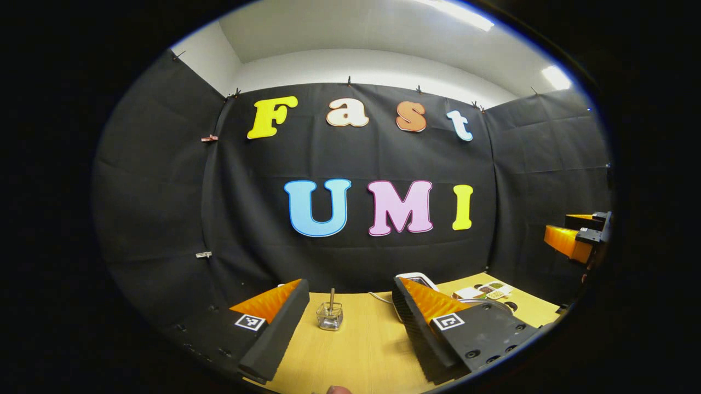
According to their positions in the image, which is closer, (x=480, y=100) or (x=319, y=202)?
(x=319, y=202)

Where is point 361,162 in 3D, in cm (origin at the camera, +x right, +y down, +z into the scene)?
(3.3, -21.8, 87.8)

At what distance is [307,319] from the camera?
1.718 ft

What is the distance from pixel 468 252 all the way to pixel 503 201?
0.48 m

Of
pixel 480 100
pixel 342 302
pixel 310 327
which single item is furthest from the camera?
pixel 480 100

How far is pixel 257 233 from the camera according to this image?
788 millimetres

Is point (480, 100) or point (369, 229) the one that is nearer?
point (369, 229)

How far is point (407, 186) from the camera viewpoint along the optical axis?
89.5cm

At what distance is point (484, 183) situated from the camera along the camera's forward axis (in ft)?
3.11

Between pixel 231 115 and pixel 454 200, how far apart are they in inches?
59.34

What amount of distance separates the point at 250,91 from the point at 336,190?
1018 millimetres

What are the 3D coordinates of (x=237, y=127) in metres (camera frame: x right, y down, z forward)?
(-0.701, -0.501, 0.801)

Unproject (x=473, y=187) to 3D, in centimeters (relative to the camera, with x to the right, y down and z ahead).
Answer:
(75.2, -9.2, 93.6)

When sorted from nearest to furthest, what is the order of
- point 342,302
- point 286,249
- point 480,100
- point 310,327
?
1. point 310,327
2. point 342,302
3. point 286,249
4. point 480,100

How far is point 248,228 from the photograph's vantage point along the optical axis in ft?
2.56

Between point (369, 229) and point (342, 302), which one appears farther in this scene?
point (369, 229)

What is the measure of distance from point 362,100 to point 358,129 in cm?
23.9

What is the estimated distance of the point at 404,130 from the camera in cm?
90.7

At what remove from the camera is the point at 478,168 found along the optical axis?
37.37 inches

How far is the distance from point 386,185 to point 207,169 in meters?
1.02

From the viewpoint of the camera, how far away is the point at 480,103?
1.02m

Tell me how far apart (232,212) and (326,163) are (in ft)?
1.90

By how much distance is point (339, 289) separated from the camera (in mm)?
847
